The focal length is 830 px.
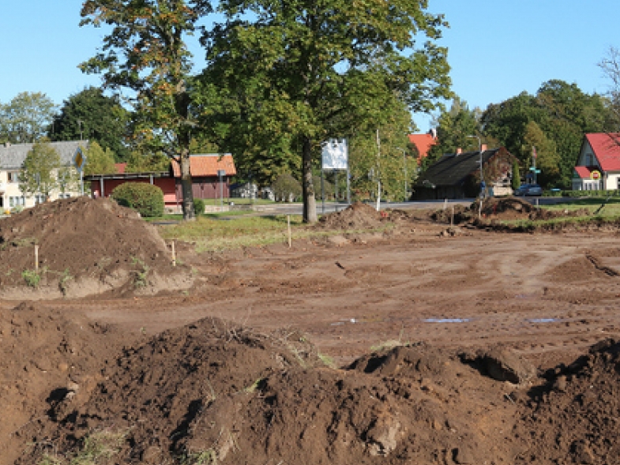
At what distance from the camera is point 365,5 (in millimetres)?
34367

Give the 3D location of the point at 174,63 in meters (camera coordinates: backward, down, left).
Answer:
(-36.47, -7.52, 6.01)

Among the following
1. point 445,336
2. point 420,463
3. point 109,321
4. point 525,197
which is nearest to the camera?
point 420,463

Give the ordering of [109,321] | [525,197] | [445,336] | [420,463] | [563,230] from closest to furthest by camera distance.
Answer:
[420,463] → [445,336] → [109,321] → [563,230] → [525,197]

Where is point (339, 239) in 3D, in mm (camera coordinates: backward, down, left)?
(-31087, 256, -1079)

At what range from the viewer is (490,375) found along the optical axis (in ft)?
26.5

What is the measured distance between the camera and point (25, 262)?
21041mm

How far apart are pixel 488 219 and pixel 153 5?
58.8 ft

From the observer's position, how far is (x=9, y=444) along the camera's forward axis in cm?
837

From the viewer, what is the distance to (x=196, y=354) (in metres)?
8.65

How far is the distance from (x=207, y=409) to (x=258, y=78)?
94.4ft

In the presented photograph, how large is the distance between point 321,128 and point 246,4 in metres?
6.29

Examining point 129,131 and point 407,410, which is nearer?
point 407,410

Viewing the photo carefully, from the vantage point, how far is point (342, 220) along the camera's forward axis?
3704 cm

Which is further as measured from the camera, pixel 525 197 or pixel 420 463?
pixel 525 197

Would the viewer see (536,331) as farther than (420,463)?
Yes

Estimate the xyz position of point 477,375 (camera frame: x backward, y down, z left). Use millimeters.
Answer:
(-7953, 1345, -1575)

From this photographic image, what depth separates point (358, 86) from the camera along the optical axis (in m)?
35.2

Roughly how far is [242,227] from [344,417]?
30.1 m

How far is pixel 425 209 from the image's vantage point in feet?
170

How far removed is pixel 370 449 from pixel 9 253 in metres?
17.0

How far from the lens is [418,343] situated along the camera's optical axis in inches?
337

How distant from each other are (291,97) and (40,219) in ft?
53.6
